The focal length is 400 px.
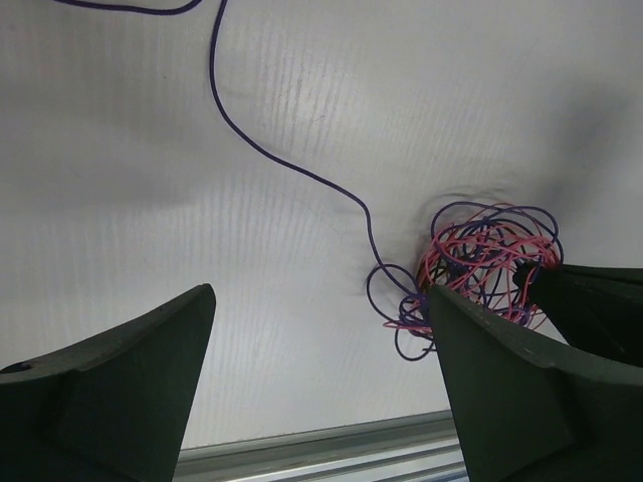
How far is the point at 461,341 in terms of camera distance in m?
0.115

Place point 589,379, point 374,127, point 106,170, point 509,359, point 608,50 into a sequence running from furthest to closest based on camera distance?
1. point 608,50
2. point 374,127
3. point 106,170
4. point 509,359
5. point 589,379

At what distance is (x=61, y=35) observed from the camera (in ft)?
0.461

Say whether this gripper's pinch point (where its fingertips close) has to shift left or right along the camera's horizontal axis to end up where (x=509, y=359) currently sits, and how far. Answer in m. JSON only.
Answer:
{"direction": "right", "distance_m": 0.042}

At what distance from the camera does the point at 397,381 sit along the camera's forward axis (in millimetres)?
299

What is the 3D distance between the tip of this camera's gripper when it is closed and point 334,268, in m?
0.081

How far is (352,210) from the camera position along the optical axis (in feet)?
0.709

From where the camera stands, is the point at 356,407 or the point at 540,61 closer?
the point at 540,61

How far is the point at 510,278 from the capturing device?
285 mm

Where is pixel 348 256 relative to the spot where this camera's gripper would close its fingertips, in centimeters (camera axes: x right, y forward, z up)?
(1.6, 7.9, 1.2)

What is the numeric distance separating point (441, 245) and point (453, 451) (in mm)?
254

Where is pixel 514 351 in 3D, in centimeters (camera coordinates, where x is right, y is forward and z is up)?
(4.1, 8.4, -2.2)

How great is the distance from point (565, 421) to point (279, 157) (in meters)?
0.155

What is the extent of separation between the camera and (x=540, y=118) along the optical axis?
0.767 ft

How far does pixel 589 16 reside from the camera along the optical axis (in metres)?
0.214

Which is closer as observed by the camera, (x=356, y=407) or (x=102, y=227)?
(x=102, y=227)

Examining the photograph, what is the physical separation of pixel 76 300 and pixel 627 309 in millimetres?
280

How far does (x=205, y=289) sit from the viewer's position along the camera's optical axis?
0.464ft

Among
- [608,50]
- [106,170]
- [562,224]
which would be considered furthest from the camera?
[562,224]

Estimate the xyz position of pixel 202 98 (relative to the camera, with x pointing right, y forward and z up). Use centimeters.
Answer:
(-5.1, 16.6, 6.3)

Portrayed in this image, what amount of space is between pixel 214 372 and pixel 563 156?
25.9 centimetres

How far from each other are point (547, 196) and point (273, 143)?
194 millimetres

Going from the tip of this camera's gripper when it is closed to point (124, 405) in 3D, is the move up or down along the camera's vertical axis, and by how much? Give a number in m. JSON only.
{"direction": "down", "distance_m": 0.017}

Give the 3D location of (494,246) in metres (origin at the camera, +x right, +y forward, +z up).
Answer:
(0.103, 0.237, 0.000)

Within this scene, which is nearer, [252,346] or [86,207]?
[86,207]

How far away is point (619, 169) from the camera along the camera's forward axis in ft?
0.919

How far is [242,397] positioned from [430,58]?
22.3cm
